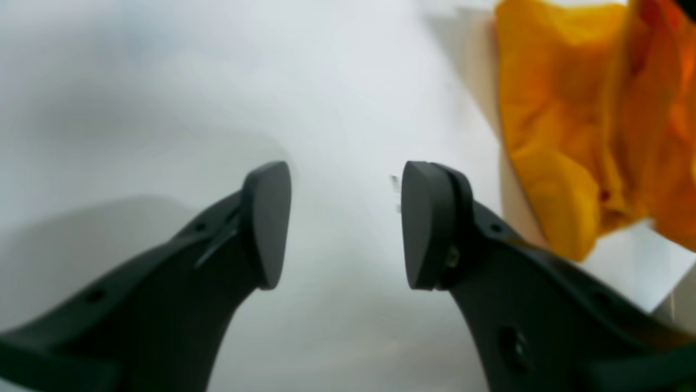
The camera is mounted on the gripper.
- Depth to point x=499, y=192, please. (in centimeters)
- 19.3 centimeters
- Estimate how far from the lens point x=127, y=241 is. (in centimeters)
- 13.1 centimeters
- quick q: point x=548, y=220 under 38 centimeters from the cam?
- Yes
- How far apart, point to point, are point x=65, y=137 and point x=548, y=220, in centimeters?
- 26.9 centimeters
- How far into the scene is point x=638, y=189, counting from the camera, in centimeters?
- 21.4 centimeters
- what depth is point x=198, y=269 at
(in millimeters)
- 69 millimeters
